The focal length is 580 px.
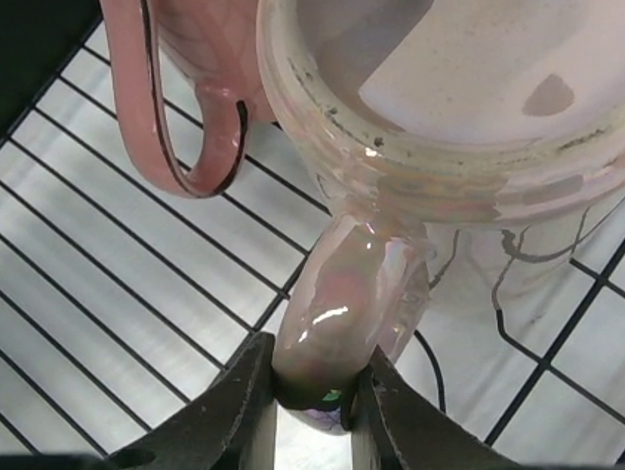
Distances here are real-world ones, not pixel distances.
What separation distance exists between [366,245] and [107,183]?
17.7cm

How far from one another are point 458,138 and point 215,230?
0.153 m

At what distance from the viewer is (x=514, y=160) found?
0.089 metres

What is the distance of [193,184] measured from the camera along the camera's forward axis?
0.665 feet

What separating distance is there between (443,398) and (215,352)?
86mm

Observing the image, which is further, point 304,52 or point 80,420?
point 80,420

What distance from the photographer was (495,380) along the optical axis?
195mm

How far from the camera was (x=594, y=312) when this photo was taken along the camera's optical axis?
0.195 m

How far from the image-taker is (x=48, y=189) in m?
0.256

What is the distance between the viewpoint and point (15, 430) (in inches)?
8.86

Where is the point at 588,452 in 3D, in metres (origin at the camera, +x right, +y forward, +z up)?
(0.091, 0.183, -0.072)

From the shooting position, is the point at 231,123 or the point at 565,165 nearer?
the point at 565,165

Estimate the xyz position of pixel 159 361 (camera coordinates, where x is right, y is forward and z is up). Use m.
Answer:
(-0.059, 0.223, -0.049)

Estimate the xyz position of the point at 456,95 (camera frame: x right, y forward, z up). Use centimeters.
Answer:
(2.4, 9.5, 2.3)

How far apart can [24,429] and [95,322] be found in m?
0.050

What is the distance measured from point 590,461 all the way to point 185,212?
0.568 feet

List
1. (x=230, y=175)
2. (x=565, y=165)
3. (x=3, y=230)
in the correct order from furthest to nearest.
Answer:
(x=3, y=230), (x=230, y=175), (x=565, y=165)

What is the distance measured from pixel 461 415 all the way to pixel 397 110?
0.134m

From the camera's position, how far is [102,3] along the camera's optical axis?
0.158m

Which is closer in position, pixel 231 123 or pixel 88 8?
pixel 231 123

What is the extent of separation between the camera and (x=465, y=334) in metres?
0.202

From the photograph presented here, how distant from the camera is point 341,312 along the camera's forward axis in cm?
10.2

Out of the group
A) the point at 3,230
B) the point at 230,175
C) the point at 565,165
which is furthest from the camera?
the point at 3,230
